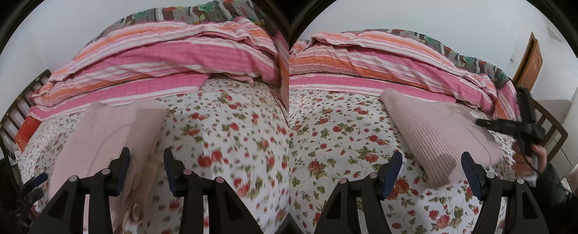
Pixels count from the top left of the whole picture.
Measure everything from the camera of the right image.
Estimate the distance from the camera to the pale pink ribbed knit garment @ <439, 136>. Answer in a sentence.
The photo places the pale pink ribbed knit garment @ <439, 136> at a depth of 17.6 cm.
farther from camera: point <463, 91> than point <411, 90>? Write 1 for yes and 0 for no.
1
Find the distance between point <411, 127> and the camera. Answer in a sentence.
From the viewpoint of this photo, point <411, 127> is 19.1 cm away.
Point <440, 96> is less than 79 cm from camera, true? Write 1 for yes and 0 for no.
1
I want to know how far point <497, 135> is from the camera. Tell me briefly.
Point <497, 135> sits 42.6 cm from the camera.
Tell me the distance between point <411, 127> and point <463, 91>. Tell me briefly.
The distance of point <411, 127> from point <463, 91> is about 41.3 cm.
Is point <413, 56> less than 16 cm out from the lens? Write 1 for yes and 0 for no.
0
What's the distance between the pale pink ribbed knit garment @ <439, 136> and point <413, 56>? Answer in a sentence.
distance from the pale pink ribbed knit garment @ <439, 136> to point <413, 56> is roughly 33.9 cm
